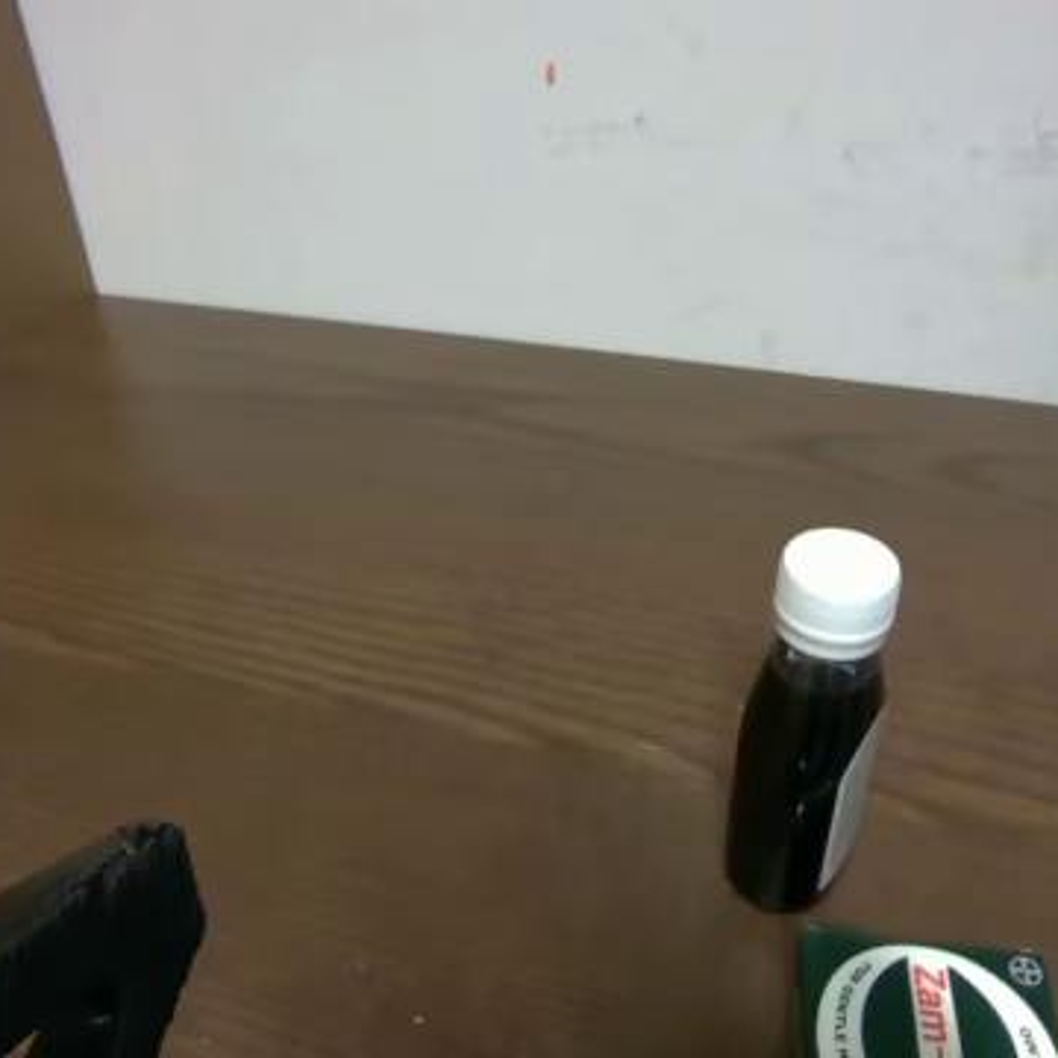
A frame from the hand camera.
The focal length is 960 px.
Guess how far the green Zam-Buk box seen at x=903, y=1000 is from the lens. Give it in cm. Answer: 22.8
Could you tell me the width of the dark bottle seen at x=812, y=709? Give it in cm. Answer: 3.4
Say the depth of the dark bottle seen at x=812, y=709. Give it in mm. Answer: 243
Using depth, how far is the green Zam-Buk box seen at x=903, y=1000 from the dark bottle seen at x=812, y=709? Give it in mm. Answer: 72
